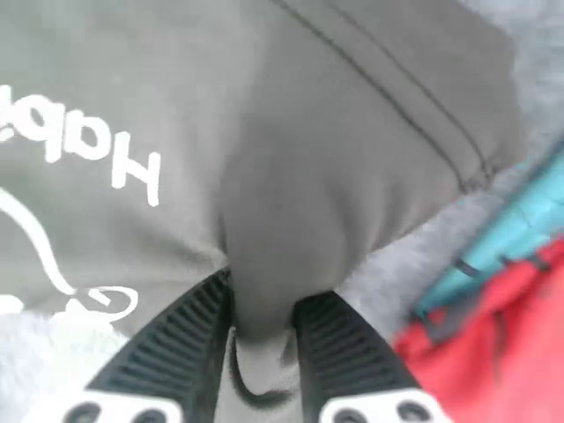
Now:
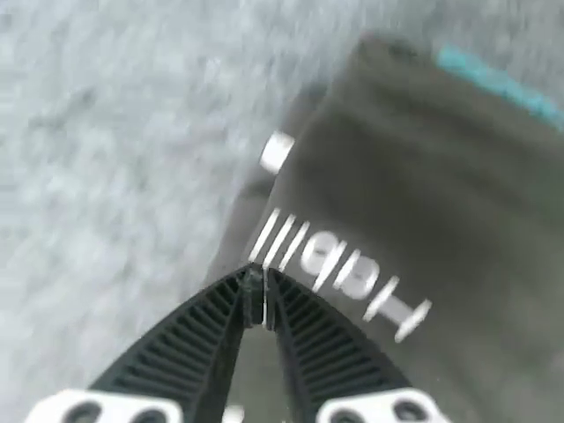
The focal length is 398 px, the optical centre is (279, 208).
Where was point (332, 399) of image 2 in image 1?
on the gripper
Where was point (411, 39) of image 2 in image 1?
out of view
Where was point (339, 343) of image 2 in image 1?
on the gripper
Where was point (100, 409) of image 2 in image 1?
on the gripper
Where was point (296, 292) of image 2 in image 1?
on the gripper
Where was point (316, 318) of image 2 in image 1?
on the gripper
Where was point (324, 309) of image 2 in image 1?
on the gripper
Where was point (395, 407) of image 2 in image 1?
on the gripper
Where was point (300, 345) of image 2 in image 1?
on the gripper
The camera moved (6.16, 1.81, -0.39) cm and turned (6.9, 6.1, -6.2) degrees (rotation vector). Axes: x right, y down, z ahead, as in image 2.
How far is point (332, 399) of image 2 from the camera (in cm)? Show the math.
Match in image 1: it moves with the camera, so can't triangulate
Depth by eye ~ 7.8 cm
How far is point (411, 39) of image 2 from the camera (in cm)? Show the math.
Match in image 1: out of view, so can't triangulate
Depth by eye ~ 14.5 cm
